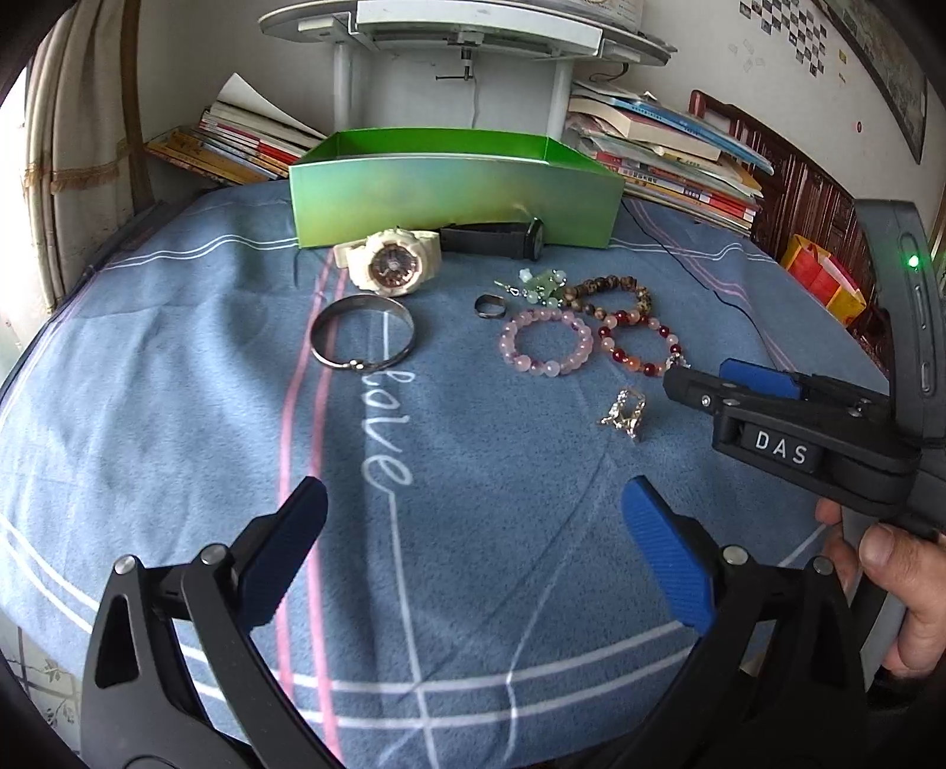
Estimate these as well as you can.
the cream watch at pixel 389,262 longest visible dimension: 6.0 centimeters
